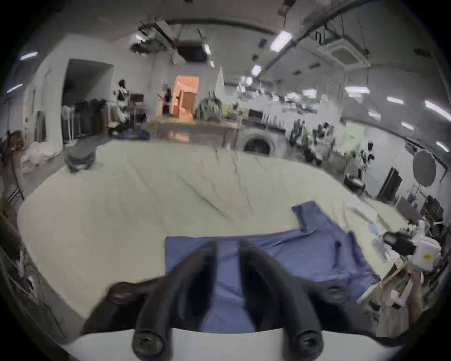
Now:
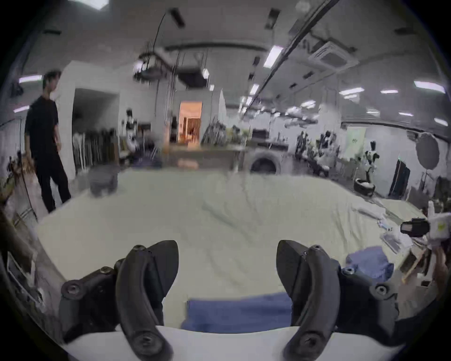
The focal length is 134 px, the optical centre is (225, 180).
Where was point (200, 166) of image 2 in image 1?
[190, 139]
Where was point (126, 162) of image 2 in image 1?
[114, 133]
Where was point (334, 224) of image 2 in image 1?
[329, 220]
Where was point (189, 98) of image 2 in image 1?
[186, 72]
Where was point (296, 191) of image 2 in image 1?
[291, 178]
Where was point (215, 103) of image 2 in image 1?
[213, 80]
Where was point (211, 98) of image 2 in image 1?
[210, 74]
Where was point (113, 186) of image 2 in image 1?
[91, 162]
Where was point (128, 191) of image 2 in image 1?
[107, 166]
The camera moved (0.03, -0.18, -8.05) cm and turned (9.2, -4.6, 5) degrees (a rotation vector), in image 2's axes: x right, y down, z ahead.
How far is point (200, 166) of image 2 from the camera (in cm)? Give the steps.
Match in image 1: (190, 139)
Lens distortion: small
With the camera's turn undone = (190, 139) rotated by (-9.2, 4.6, -5) degrees = (200, 165)
Disparity in y = 165 - 166 = -1 px, too small to triangulate
Estimated depth ≈ 128.0 cm
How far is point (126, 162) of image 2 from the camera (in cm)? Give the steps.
Match in image 1: (114, 133)
Lens distortion: too large to triangulate
Estimated depth ≈ 309.9 cm
